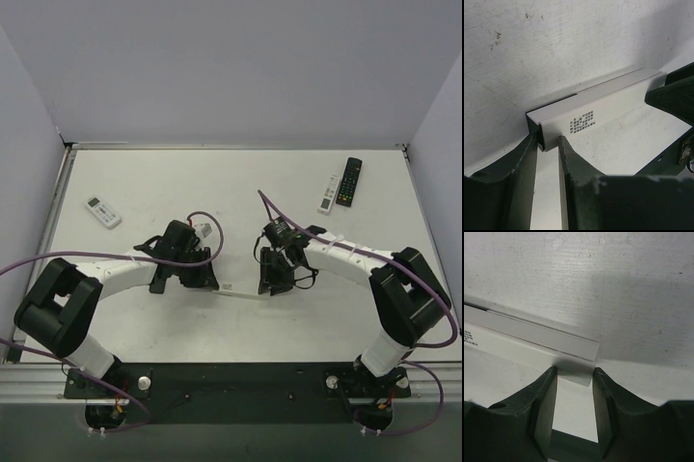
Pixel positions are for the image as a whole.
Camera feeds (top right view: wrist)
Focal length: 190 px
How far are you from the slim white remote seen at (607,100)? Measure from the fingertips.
~6 cm

